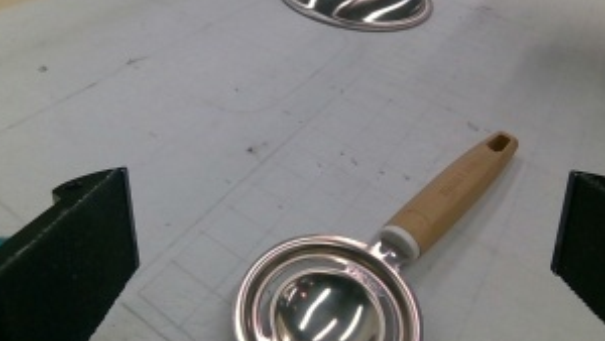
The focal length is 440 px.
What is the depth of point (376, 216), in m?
0.222
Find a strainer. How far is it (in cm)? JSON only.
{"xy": [327, 319], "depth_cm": 17.5}
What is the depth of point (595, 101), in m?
0.330
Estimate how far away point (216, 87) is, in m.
0.289
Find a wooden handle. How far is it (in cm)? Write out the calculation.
Position in the image: (430, 214)
Edge pixels: (436, 177), (466, 207)
Span in pixels = sqrt((466 - 436)^2 + (207 - 177)^2) = 42 px
Real span ≈ 2.0 cm
Depth = focal length * real span / span in pixels = 440 * 2.0 / 42 = 21.0 cm
